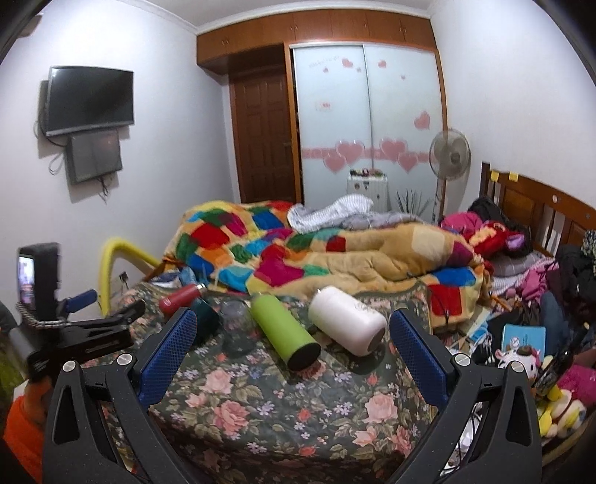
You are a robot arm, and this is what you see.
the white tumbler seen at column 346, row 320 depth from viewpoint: 35.3 cm.
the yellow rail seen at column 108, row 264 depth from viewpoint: 108.7 cm.
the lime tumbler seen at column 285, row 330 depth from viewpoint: 36.9 cm.
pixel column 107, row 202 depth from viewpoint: 110.6 cm.
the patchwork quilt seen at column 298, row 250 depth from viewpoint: 93.1 cm.
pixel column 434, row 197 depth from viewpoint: 195.8 cm.
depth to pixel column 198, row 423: 25.9 cm.
